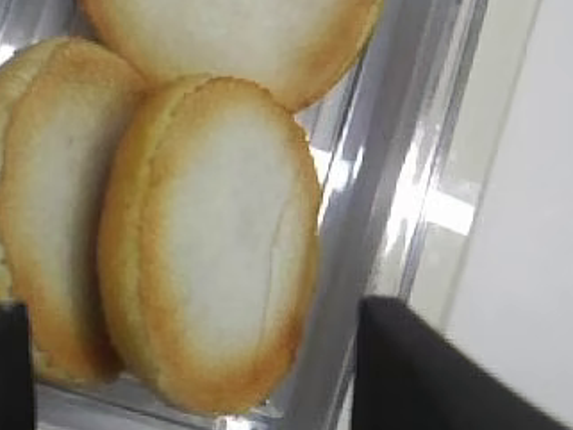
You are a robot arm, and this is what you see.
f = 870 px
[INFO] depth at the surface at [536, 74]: 32.9 cm.
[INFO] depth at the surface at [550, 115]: 32.9 cm.
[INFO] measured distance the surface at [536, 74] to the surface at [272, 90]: 10.9 cm.
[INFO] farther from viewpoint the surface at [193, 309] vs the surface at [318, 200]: The surface at [318, 200].
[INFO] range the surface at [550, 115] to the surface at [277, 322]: 14.3 cm.
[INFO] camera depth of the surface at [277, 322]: 24.7 cm.
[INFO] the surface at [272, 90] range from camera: 27.4 cm.
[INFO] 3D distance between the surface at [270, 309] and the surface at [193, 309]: 2.8 cm.
